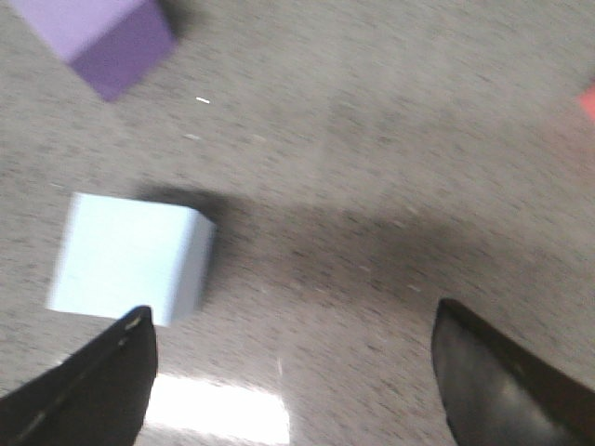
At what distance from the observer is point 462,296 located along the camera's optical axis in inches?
11.21

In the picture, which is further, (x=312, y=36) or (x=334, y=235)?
(x=312, y=36)

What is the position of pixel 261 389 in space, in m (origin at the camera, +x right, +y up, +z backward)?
(-0.020, -0.107, -0.277)

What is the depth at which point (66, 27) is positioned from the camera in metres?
0.251

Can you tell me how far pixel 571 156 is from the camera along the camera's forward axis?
11.76 inches

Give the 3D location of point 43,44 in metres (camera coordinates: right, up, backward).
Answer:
(-0.170, 0.114, -0.313)

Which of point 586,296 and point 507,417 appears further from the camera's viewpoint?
point 586,296

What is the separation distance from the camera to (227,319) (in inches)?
11.16

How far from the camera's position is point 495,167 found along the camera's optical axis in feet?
0.977

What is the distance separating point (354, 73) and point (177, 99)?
12.0cm

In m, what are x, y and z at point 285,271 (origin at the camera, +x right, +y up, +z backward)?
(-0.005, -0.038, -0.288)

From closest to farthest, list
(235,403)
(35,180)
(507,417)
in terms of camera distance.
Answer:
(507,417)
(235,403)
(35,180)

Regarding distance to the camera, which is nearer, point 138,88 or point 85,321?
point 85,321

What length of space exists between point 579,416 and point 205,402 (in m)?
0.246

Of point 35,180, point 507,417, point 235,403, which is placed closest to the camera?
point 507,417

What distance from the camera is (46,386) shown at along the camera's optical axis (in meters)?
0.072

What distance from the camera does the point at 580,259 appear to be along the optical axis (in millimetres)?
288

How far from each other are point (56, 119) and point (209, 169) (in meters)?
0.107

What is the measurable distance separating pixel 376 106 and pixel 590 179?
0.145 metres

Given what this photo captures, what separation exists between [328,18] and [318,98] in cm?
5.8

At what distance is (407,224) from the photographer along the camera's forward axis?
29.2cm

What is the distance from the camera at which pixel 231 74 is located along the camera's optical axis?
309 millimetres
